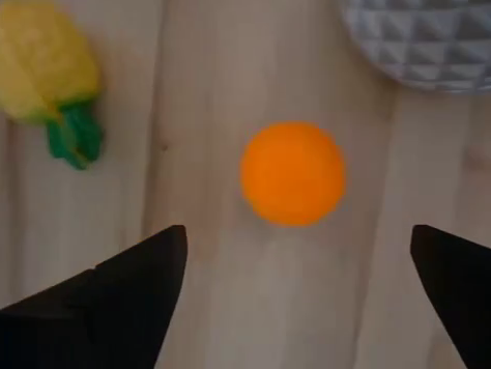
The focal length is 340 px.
(1) Distance the end effector must still advance to come level with the orange ball (cm)?
Solution: roughly 5.0cm
(2) Before grasping the orange ball, what lateral and vertical alignment move is needed (cm)?
Solution: left by 0.1cm and up by 0.8cm
